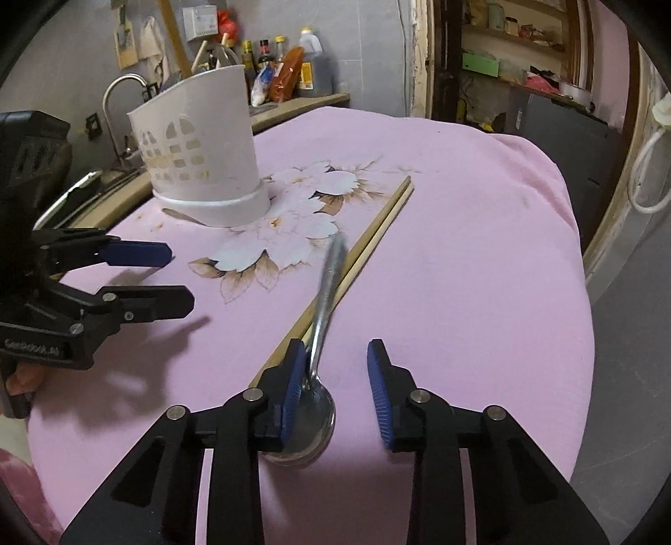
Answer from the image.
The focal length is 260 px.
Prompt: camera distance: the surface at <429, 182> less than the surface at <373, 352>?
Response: Nope.

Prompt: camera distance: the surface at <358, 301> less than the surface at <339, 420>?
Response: Nope.

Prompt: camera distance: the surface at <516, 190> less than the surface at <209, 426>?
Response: Nope.

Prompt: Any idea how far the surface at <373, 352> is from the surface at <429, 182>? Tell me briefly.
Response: Roughly 19.4cm.

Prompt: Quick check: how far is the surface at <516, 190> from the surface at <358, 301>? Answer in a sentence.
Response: The distance is about 22.1cm.

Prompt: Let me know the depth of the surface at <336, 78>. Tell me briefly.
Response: Depth: 63.4cm.

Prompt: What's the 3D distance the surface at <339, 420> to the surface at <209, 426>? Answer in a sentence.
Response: It's about 5.7cm.

